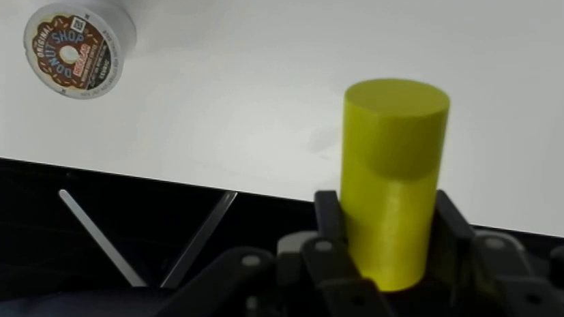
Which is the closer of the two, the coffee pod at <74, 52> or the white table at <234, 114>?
coffee pod

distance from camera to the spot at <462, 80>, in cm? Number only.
30.6

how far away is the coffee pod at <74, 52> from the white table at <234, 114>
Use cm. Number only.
10.4

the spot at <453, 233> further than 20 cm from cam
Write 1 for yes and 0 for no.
0

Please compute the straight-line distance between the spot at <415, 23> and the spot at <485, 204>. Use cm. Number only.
14.2

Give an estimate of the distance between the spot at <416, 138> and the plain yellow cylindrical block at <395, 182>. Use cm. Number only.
1.4

